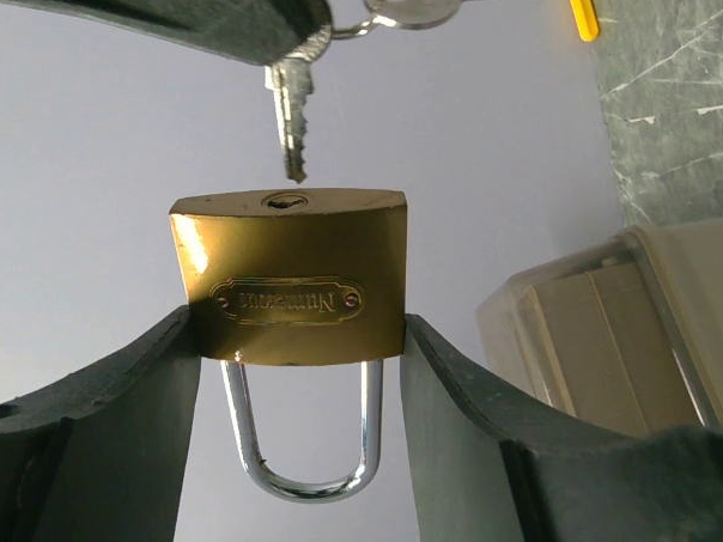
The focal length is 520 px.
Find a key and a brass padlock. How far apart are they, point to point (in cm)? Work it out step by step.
Key: pixel (289, 74), depth ≈ 10.7 cm
Brass padlock: pixel (292, 255), depth ≈ 12.2 cm
Offset across the image ≈ 3.7 cm
Depth offset = 12.2 - 10.7 = 1.5 cm
Distance = √(offset across the image² + depth offset²) = √(3.7² + 1.5²) = 4.0 cm
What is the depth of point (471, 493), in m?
0.072
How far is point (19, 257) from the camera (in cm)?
61.1
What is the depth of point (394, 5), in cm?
9.4
